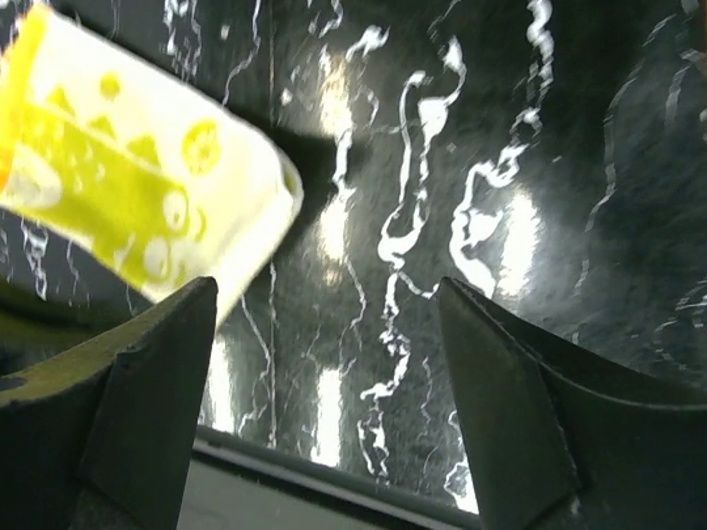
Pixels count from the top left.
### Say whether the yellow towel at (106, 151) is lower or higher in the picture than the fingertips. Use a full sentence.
In the picture, the yellow towel at (106, 151) appears higher than the fingertips.

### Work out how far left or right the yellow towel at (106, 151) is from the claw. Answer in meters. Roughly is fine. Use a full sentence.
The sideways correction needed to align the end effector with the yellow towel is 0.14 m to the left.

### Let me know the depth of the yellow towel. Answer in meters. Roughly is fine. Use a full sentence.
The range from the camera to the yellow towel is 0.32 m.

